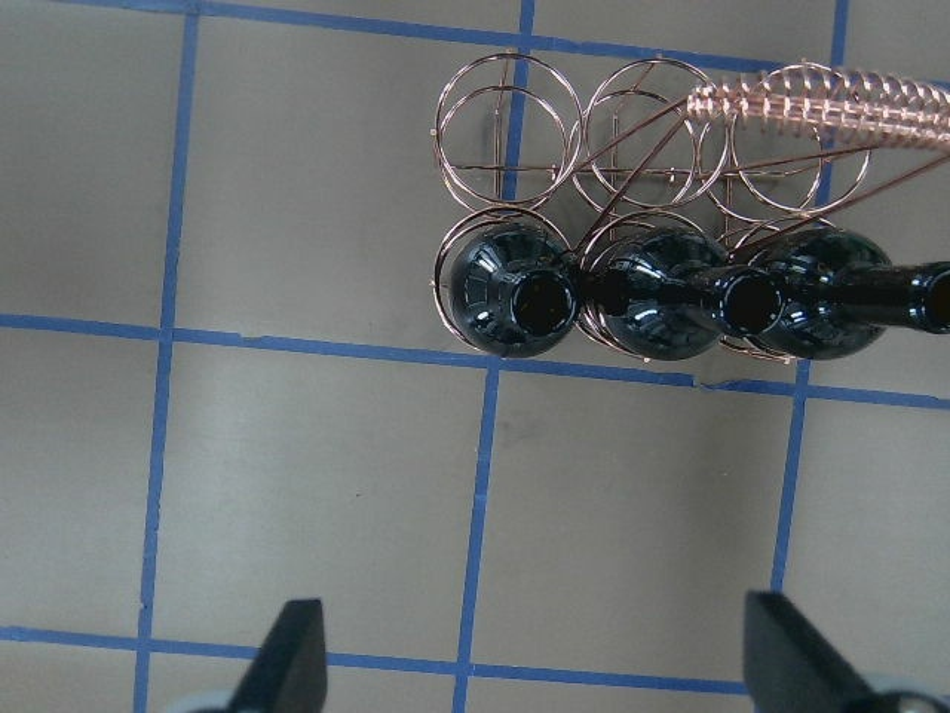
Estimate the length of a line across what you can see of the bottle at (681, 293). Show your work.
Physical size: about 6.8 cm
Edges: (645, 355), (713, 242)
Size in pixels = sqrt((713 - 645)^2 + (355 - 242)^2) = 132 px
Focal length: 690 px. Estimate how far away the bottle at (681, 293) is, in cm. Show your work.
Depth = focal length * physical size / size in pixels = 690 * 6.8 / 132 = 35.5 cm
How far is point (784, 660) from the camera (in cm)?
12.6
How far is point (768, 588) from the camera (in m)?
0.535
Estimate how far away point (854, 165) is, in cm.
51.9
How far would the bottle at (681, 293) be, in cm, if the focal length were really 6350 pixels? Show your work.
Depth = focal length * physical size / size in pixels = 6350 * 6.8 / 132 = 327.1 cm
